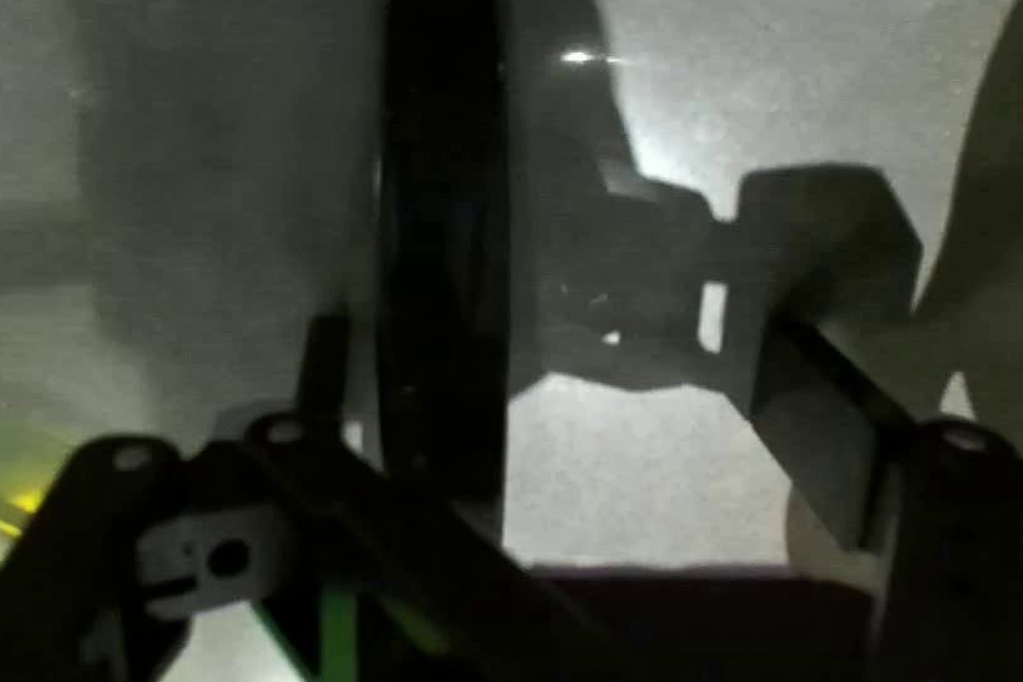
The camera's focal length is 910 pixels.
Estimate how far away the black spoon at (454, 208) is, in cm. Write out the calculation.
Actual size ≈ 2.1 cm
Edge pixels: (375, 208), (510, 209)
Size in the image = sqrt((510 - 375)^2 + (209 - 208)^2) = 135 px
Depth = focal length * actual size / size in the image = 910 * 2.1 / 135 = 14.2 cm
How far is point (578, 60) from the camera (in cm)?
14.2
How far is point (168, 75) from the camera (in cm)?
14.4
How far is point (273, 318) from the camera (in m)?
0.157
